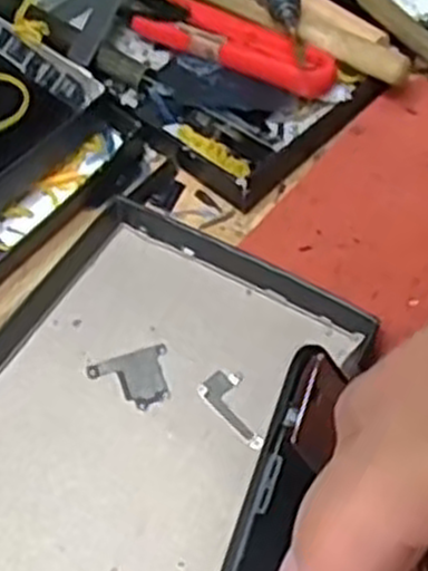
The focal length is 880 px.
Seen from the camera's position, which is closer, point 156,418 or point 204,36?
point 156,418

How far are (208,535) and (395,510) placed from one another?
13.2 centimetres

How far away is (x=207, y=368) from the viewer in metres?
0.27

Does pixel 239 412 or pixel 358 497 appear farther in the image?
pixel 239 412

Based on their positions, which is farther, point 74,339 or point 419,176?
point 419,176

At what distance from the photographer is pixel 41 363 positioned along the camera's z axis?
266 mm

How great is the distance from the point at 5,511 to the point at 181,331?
0.07 m

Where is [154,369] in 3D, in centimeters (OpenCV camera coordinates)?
(-1.8, 2.5, 26.4)

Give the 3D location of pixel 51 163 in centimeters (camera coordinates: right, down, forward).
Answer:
(-5.7, -4.3, 31.3)

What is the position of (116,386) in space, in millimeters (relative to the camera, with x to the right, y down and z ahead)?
(-29, 30, 261)

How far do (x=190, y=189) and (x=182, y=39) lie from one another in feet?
0.20

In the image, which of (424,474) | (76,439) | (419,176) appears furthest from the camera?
(419,176)

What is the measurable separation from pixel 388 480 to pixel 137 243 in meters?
0.19

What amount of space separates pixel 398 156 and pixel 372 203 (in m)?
0.02

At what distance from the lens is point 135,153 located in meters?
0.32

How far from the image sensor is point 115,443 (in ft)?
0.82

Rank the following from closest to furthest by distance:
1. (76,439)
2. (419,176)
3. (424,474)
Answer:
1. (424,474)
2. (76,439)
3. (419,176)

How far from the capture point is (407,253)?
288mm

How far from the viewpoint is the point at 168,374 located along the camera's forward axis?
264 mm

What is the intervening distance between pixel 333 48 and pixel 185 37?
0.06 meters

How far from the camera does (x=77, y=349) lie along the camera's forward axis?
0.27 meters

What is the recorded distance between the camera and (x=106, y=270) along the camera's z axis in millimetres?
285

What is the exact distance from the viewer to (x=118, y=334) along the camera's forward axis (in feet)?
0.90
